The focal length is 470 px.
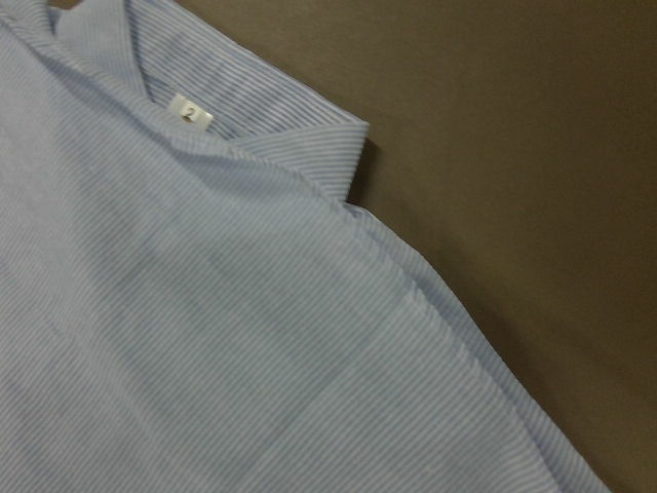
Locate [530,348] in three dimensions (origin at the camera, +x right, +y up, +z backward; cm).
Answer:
(8.3, -4.3, -19.7)

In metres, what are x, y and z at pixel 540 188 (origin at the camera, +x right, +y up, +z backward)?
(0.090, 0.024, -0.202)

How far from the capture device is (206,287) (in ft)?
0.746

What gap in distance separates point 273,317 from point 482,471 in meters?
0.104

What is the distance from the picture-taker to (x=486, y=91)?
210mm

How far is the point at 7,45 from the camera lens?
0.851 feet

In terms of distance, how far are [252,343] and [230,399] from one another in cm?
2.5

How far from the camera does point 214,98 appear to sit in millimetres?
232

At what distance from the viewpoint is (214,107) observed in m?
0.232

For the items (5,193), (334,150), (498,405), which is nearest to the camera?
(498,405)

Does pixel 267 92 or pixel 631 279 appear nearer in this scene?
pixel 631 279

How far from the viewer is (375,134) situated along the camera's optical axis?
0.219 metres

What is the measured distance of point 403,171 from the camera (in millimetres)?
215

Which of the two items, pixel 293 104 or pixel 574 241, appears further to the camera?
pixel 293 104

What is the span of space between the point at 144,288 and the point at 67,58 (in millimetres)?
127

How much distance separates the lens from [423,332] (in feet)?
0.640

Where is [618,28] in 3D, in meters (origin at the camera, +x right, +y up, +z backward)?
(0.123, 0.092, -0.201)

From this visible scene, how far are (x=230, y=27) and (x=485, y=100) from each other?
5.14 inches

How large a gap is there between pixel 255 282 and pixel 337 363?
5.1cm

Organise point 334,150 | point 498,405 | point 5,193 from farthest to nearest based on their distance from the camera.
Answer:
point 5,193 → point 334,150 → point 498,405

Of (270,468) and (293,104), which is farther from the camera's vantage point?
(293,104)

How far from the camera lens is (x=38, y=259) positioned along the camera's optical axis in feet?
0.817

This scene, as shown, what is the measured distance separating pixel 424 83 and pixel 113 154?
0.521ft
